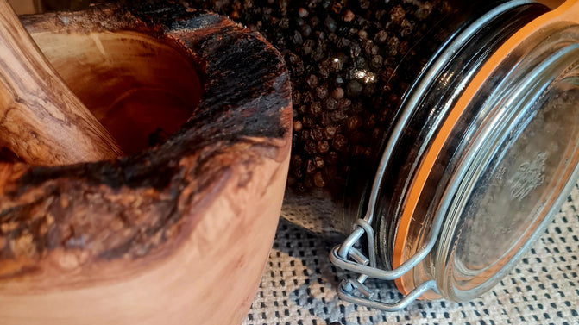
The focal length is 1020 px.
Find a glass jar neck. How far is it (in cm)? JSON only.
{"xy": [438, 106], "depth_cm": 31.9}
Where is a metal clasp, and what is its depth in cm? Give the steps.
Location: (363, 223)
Edge pixels: (358, 303), (508, 1)
Apparent span = √((508 - 358)² + (303 - 1)²) = 337 px
Actual span ≈ 10.8 cm
Distance = focal length × actual span / apparent span = 1020 × 10.8 / 337 = 32.7 cm
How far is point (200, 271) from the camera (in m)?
0.252
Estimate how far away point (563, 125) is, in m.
0.358
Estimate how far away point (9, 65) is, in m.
0.282
